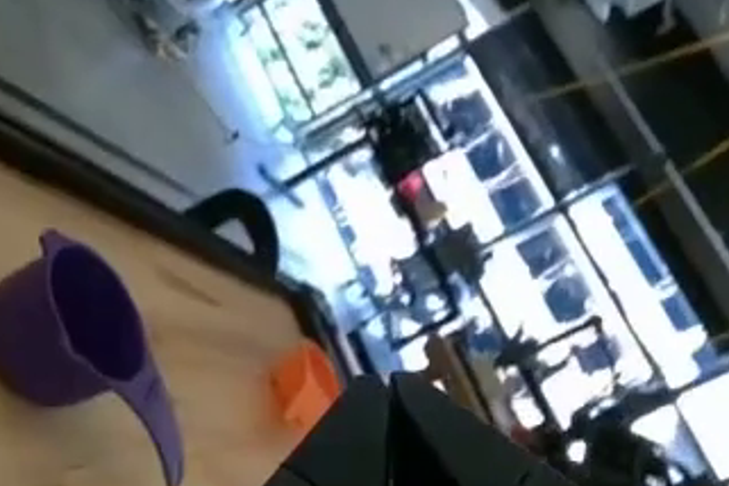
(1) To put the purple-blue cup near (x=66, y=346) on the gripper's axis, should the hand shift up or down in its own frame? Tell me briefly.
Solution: Go down.
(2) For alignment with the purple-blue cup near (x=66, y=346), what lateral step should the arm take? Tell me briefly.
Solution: It comes to 4.8 inches left.
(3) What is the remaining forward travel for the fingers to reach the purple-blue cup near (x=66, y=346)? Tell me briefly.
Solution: Estimated 7.7 inches.
